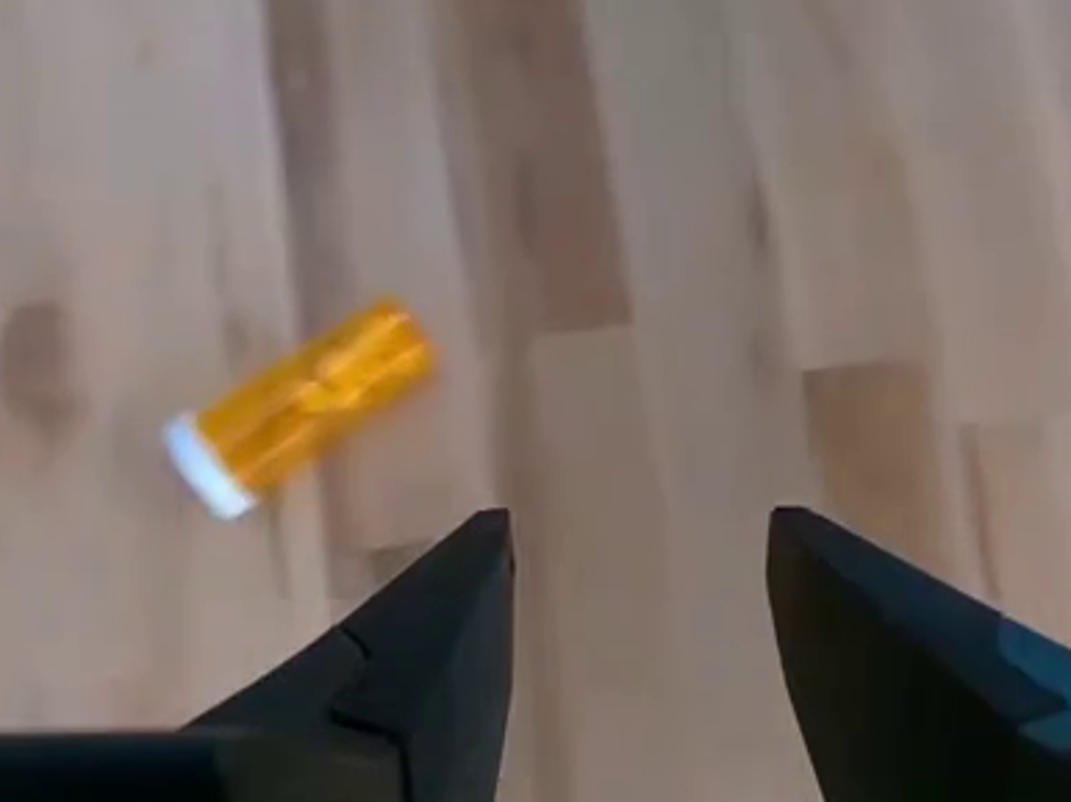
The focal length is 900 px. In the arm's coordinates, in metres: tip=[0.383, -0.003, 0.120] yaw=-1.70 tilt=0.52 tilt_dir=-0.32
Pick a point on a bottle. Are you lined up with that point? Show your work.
Bottle: at (240, 442)
Spot straight below the gripper: (560, 535)
Gap right in the image ≈ -0.076 m
Gap up in the image ≈ 0.021 m
Image right, in the arm's axes = (cos(yaw), sin(yaw)) = (cos(-1.70), sin(-1.70)) = (-0.129, -0.992)
Image up, in the arm's axes = (-sin(yaw), cos(yaw)) = (0.992, -0.129)
Move = gap right × image right + gap up × image up = -0.076 × (-0.129, -0.992) + 0.021 × (0.992, -0.129) = (0.031, 0.073) m
Target = tip + move = (0.383, -0.003) + (0.031, 0.073) = (0.414, 0.070) m
Length of the move = √(0.031² + 0.073²) = 0.079 m
Lined up (within 0.02 m)? 0.079 ≥ 0.02, so no
